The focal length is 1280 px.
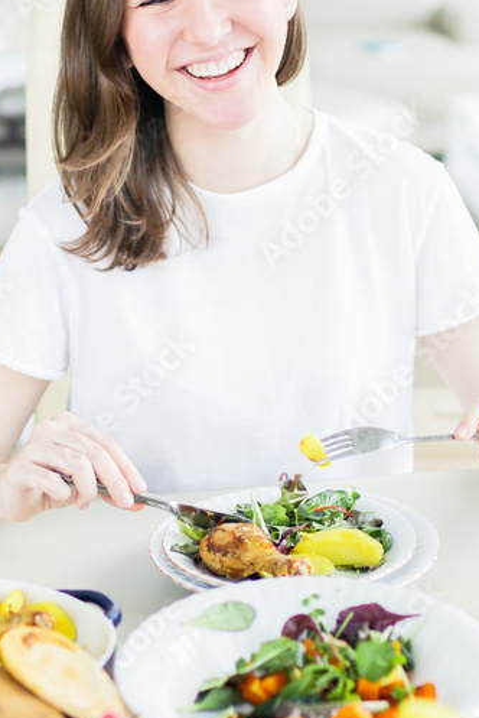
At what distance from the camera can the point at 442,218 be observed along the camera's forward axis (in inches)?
65.1

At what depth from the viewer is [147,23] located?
4.93 feet

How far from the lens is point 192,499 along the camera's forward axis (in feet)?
4.36

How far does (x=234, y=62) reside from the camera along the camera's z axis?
1.54 meters

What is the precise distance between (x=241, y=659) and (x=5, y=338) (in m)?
0.67

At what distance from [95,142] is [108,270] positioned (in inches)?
6.2

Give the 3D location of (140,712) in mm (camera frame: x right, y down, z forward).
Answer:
(-67, 241, 862)

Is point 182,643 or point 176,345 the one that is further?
point 176,345

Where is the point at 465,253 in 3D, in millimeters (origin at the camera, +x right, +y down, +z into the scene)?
(288, -134, 1640)

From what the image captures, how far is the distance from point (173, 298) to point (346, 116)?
338 cm

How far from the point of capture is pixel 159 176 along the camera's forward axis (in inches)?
63.1

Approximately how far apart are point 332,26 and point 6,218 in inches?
69.5

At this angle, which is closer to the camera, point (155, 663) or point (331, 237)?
point (155, 663)

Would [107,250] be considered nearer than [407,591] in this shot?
No

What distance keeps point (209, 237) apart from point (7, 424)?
1.12 ft

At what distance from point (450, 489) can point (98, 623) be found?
491 mm

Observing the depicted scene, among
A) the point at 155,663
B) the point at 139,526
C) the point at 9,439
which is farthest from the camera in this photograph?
the point at 9,439

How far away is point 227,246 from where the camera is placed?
1606 mm

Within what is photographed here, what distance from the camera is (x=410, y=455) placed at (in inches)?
67.8

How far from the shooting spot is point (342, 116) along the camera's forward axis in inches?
188

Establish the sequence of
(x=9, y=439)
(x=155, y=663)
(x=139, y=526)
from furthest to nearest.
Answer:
(x=9, y=439) > (x=139, y=526) > (x=155, y=663)

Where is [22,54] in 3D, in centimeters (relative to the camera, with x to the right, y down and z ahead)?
(-99, -138, 589)

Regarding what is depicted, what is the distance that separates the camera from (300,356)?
5.27 feet
